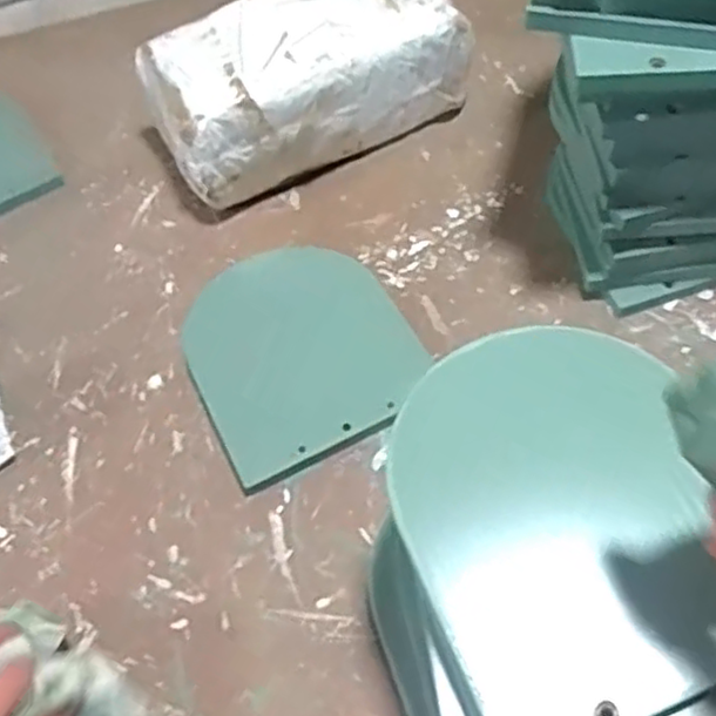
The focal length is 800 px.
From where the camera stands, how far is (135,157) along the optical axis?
2.297 ft

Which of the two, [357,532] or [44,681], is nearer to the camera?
[44,681]

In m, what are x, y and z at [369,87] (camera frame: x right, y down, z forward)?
(0.009, -0.207, 0.611)

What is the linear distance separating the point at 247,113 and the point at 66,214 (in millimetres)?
194

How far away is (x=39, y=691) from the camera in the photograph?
397mm

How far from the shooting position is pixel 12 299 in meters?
0.632

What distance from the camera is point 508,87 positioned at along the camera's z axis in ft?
2.332

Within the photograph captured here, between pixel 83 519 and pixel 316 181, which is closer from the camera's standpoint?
pixel 83 519

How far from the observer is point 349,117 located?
622 millimetres

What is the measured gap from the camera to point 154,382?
0.572 meters

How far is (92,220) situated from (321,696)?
425 millimetres

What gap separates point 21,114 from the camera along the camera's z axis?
29.17 inches

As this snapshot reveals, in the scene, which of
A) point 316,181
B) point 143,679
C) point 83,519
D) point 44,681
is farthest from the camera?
point 316,181

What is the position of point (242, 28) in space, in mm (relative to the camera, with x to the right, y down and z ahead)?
(-88, -250, 611)

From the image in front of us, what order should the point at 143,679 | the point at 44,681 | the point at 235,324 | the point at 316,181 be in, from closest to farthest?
the point at 44,681 → the point at 143,679 → the point at 235,324 → the point at 316,181

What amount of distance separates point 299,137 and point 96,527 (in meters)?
0.314

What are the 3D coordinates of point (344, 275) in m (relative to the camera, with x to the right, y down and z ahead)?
(-0.010, -0.062, 0.600)

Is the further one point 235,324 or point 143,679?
point 235,324

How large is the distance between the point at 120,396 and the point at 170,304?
8.2 cm

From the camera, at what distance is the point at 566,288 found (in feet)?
1.907

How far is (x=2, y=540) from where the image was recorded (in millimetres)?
516

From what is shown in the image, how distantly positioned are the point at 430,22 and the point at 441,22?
1.0 cm

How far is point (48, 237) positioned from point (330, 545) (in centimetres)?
35.7
